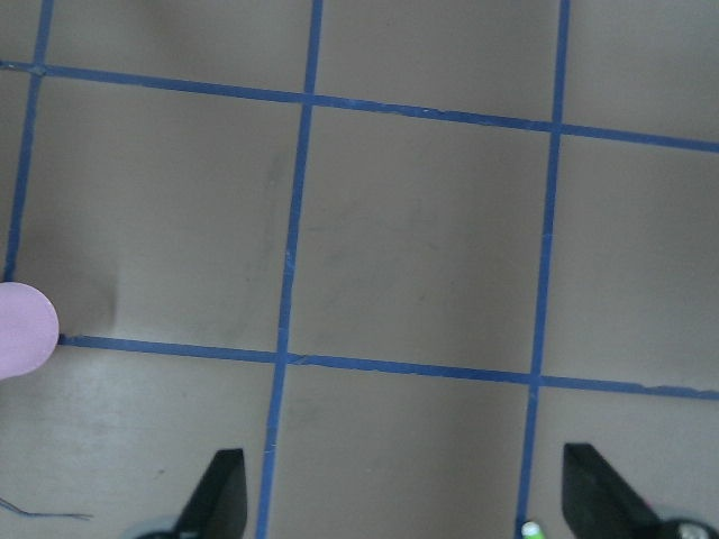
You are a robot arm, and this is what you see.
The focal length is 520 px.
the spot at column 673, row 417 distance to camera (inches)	19.7
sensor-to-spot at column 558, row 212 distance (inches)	19.6
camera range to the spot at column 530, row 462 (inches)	19.3
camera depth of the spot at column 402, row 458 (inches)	19.0
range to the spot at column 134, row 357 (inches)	18.4
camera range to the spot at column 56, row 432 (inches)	18.2
